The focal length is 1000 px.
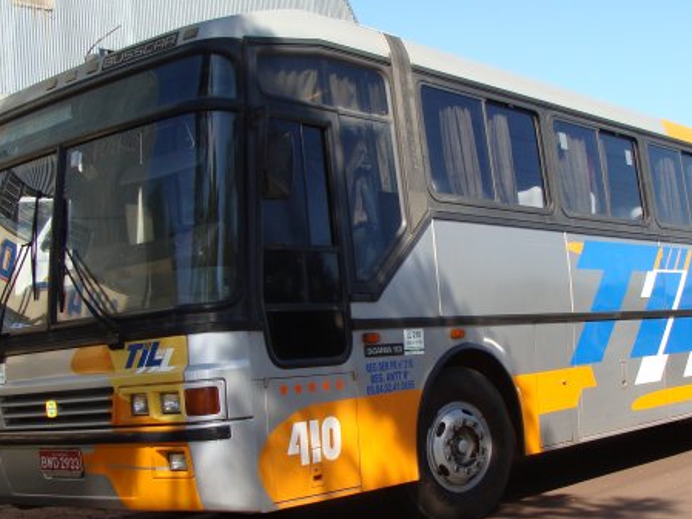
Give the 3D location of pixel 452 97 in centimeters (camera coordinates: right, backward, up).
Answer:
(83, -783, 126)

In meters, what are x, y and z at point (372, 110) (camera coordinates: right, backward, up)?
(0.18, -7.05, 1.04)

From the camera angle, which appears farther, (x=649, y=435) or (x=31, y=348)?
(x=649, y=435)

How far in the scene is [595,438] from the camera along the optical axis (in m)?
8.87

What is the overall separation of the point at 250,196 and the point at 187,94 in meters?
0.76

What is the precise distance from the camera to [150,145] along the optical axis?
6282 millimetres

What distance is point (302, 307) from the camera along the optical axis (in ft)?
20.3

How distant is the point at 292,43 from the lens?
6510 millimetres

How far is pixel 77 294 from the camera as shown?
6449 millimetres

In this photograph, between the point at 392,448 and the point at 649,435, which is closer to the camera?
the point at 392,448

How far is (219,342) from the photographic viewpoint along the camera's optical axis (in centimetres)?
576

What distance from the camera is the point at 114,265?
249 inches

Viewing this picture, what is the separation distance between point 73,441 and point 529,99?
4.78 metres

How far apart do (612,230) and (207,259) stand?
485 cm

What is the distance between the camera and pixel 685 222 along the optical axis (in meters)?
10.8

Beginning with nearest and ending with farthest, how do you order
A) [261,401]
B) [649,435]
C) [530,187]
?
[261,401] → [530,187] → [649,435]

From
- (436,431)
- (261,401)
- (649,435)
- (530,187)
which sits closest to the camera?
(261,401)

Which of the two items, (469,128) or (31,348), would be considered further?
(469,128)

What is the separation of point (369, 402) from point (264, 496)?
1079 mm

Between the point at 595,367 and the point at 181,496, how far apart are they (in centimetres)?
452

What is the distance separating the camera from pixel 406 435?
6.77m

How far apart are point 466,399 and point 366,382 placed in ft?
4.02

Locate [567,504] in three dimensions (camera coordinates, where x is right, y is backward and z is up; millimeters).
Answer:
(1842, -8193, -2035)
